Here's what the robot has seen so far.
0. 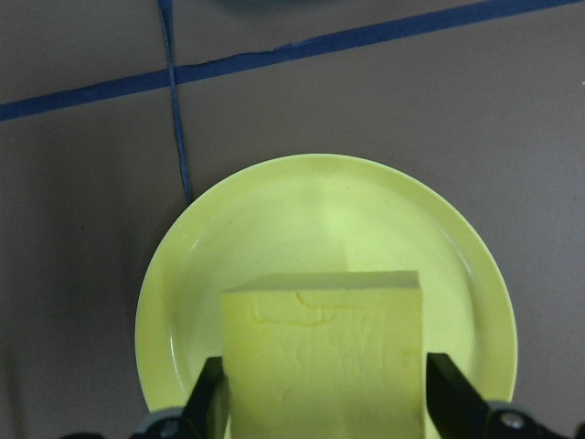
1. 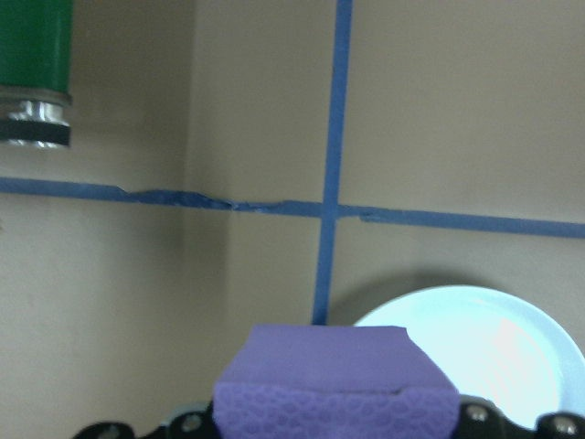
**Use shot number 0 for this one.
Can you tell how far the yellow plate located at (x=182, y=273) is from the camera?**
245 mm

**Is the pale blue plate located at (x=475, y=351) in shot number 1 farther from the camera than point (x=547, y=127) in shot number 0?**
Yes

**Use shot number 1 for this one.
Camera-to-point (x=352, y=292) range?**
278 mm

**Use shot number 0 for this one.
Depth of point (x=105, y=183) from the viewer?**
261 mm

